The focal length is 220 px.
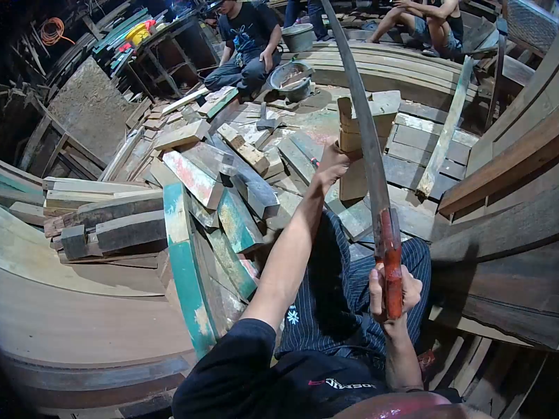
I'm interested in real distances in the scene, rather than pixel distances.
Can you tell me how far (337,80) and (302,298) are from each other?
1200mm

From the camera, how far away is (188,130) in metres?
0.958

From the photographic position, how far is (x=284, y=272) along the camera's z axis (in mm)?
358

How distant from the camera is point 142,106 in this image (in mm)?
1841

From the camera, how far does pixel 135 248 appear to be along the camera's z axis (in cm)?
89.9

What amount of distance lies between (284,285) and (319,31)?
2.019 m

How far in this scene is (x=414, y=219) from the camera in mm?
676

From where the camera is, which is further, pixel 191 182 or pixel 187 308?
pixel 191 182

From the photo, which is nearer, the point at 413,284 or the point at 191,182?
the point at 413,284

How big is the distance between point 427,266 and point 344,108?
476 millimetres

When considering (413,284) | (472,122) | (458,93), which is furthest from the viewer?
(472,122)

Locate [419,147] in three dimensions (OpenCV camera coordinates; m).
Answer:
(0.623, -0.281, 0.789)

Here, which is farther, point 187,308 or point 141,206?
point 141,206

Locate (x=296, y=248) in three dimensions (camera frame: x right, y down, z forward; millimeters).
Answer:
(29, 70, 375)

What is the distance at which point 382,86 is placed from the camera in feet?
3.068

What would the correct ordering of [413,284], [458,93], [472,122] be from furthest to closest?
[472,122] → [458,93] → [413,284]

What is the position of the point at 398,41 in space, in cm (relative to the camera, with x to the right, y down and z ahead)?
(95.7, -142.0, 117.0)

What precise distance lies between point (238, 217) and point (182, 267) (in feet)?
0.991

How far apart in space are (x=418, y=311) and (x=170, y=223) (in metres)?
0.917

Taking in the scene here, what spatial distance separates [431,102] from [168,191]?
1.390m

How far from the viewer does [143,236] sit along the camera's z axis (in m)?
0.801

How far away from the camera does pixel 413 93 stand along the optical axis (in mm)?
860

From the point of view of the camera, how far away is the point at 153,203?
92.4 cm
